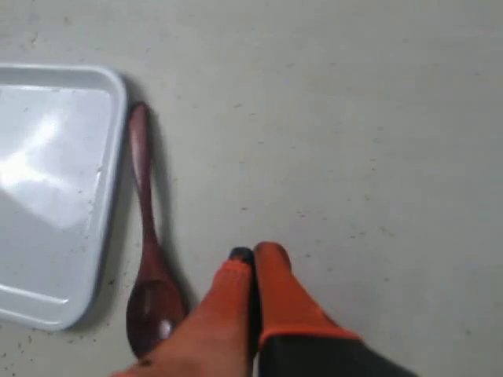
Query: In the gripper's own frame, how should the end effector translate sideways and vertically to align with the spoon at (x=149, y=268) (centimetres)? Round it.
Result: Move the gripper 7 cm to the left and 7 cm down.
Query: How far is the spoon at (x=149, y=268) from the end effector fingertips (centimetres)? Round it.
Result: I estimate 15 cm.
